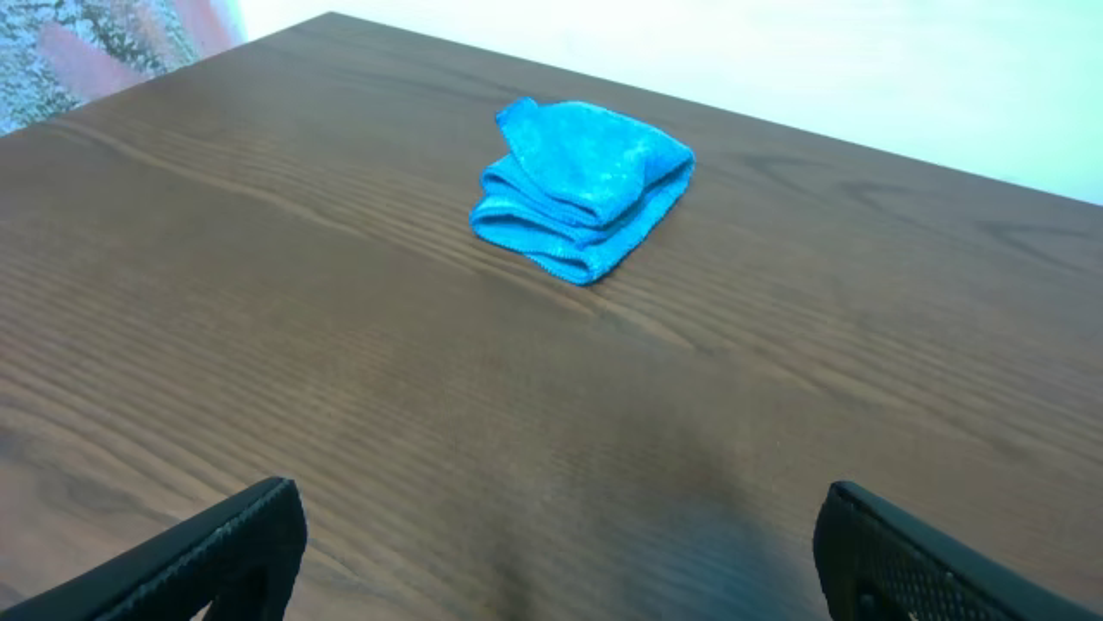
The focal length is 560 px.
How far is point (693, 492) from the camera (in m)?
0.257
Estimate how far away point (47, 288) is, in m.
0.310
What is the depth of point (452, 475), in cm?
25.2
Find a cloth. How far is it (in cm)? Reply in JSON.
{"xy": [588, 181], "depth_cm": 37.2}
